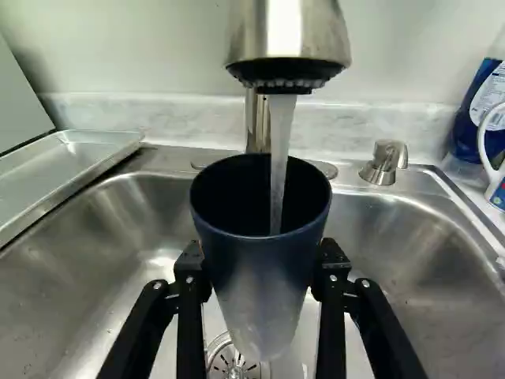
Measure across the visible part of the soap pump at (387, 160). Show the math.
Actual size ≈ 7.0 cm
Opposite edges: (374, 184), (399, 141)
Size in the image = √((399 - 374)² + (184 - 141)²) = 50 px
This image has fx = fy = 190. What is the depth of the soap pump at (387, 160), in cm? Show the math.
Depth = focal length · actual size / size in the image = 190 · 7.0 / 50 = 26.6 cm
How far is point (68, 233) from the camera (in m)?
0.277
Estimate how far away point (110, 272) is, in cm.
34.1
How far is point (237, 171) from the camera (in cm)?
13.0
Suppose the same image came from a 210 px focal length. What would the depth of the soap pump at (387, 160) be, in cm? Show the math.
Depth = focal length · actual size / size in the image = 210 · 7.0 / 50 = 29.4 cm
